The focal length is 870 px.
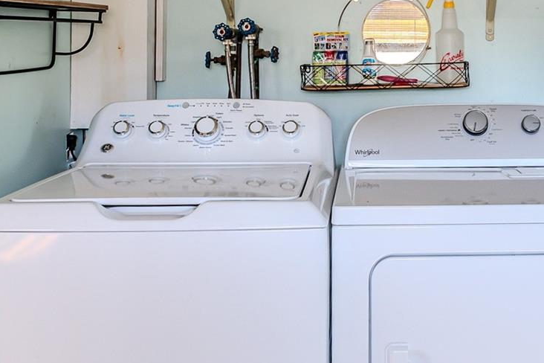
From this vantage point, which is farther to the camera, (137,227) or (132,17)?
(132,17)

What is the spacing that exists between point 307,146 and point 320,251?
2.18 feet

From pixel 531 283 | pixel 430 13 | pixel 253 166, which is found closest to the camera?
pixel 531 283

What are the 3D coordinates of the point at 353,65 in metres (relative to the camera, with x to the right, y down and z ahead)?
(0.25, -0.35, 2.68)

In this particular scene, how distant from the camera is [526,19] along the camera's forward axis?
2.68 meters

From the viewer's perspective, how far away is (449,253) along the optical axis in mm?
1705

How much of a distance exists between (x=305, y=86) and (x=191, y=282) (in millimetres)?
1118

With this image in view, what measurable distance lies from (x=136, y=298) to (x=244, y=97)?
3.65 ft

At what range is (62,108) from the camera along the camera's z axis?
272 centimetres

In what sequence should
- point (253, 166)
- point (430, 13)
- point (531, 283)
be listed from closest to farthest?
point (531, 283) → point (253, 166) → point (430, 13)

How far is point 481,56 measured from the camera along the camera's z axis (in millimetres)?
2696

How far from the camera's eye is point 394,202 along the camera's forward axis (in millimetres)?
1762

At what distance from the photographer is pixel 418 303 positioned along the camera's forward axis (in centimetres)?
170

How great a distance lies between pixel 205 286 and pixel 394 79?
1.16 metres

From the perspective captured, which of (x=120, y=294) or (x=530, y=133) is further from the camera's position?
(x=530, y=133)

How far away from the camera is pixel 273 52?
8.89 ft

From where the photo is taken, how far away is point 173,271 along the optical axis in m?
1.73

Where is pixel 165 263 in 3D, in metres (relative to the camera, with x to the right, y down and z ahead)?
(-0.20, 0.16, 1.73)

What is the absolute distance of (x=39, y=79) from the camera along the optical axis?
256 centimetres

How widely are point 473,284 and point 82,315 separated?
0.77 m

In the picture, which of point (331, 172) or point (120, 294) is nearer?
point (120, 294)

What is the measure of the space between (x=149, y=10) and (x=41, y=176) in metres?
0.60

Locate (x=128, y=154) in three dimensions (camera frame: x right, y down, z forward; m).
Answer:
(-0.36, -0.07, 2.34)
